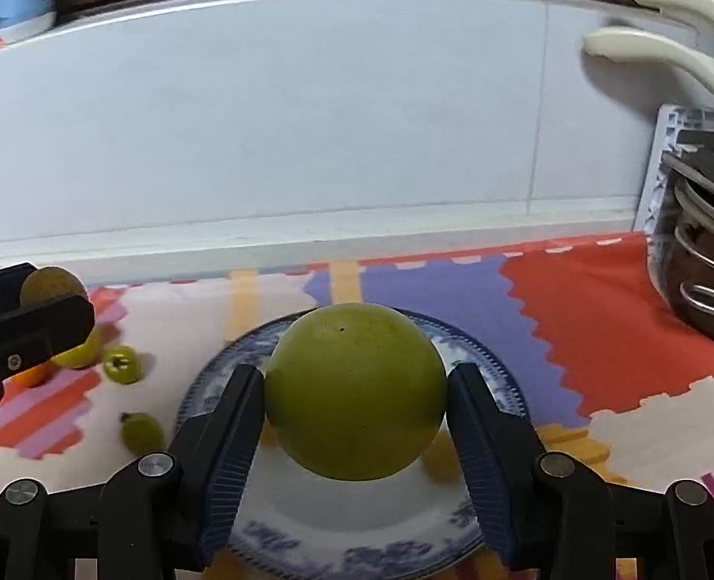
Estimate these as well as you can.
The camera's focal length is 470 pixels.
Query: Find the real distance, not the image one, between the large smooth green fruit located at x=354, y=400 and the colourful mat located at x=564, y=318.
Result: roughly 12.4 in
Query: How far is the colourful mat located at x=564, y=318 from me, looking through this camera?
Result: roughly 14.5 in
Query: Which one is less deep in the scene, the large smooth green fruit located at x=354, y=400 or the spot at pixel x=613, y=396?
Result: the large smooth green fruit located at x=354, y=400
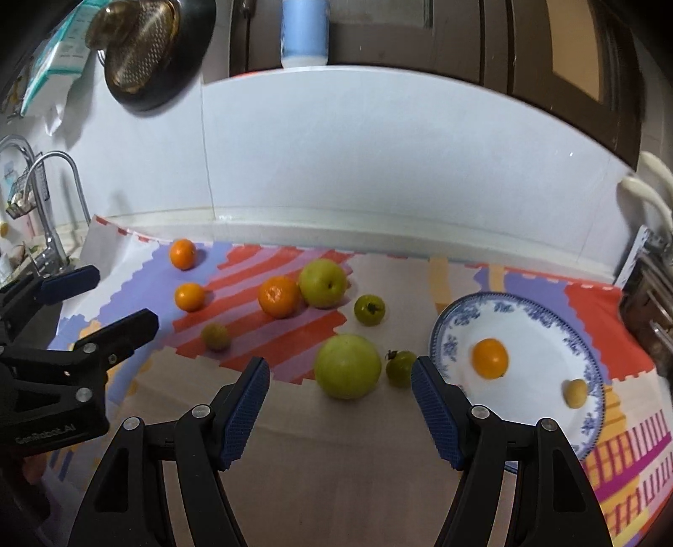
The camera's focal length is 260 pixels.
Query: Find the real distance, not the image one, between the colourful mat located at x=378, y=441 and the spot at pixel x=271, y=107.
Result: roughly 13.7 in
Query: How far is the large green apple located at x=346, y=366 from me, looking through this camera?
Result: roughly 6.6 in
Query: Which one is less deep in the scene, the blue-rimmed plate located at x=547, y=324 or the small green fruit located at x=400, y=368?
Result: the small green fruit
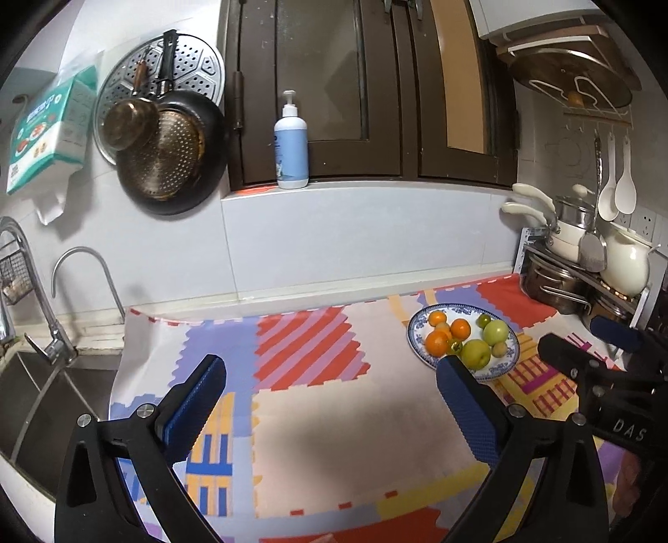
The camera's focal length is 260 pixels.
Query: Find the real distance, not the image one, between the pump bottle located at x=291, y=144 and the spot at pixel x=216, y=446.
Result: roughly 18.5 in
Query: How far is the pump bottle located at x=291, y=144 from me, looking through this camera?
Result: roughly 15.4 in
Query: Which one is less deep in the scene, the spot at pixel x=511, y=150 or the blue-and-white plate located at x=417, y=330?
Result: the blue-and-white plate located at x=417, y=330
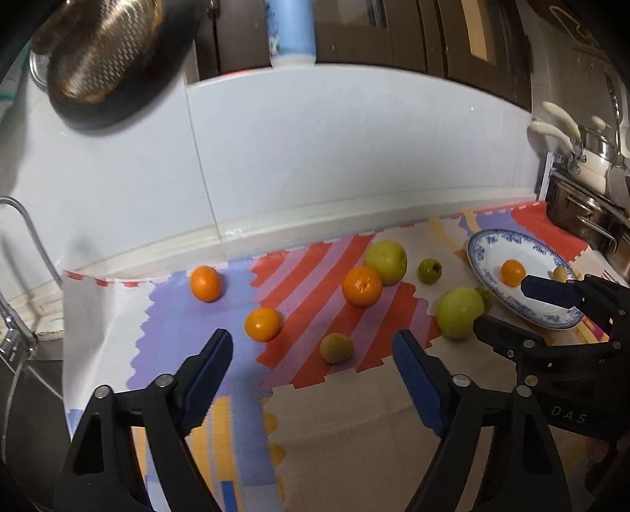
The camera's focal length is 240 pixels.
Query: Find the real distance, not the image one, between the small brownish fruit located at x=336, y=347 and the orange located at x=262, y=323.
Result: roughly 2.7 in
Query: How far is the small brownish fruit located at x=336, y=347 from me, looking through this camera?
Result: roughly 7.4 in
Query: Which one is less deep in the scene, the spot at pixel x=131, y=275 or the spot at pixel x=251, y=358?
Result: the spot at pixel x=251, y=358
